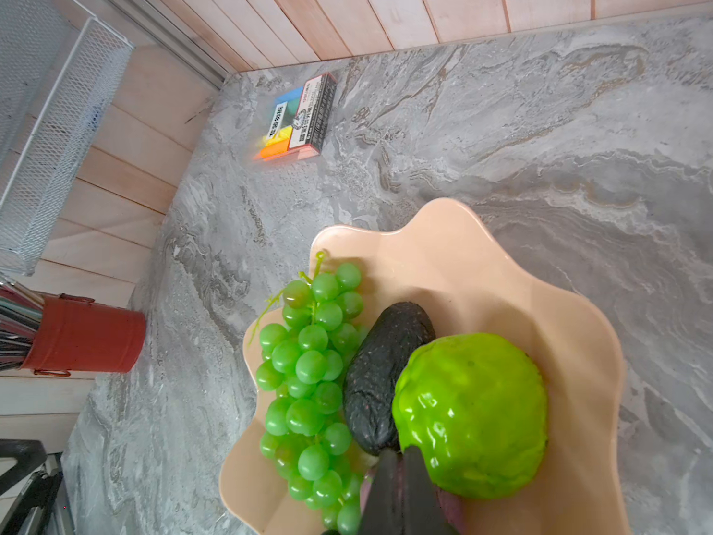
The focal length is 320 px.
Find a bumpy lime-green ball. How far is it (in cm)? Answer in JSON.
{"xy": [470, 403], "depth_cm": 13.9}
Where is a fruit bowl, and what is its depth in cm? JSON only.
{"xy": [556, 529], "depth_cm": 14.7}
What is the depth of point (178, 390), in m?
0.42
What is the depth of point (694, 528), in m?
0.15
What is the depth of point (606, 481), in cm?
13.0
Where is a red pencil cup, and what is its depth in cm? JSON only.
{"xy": [89, 337], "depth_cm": 45.4}
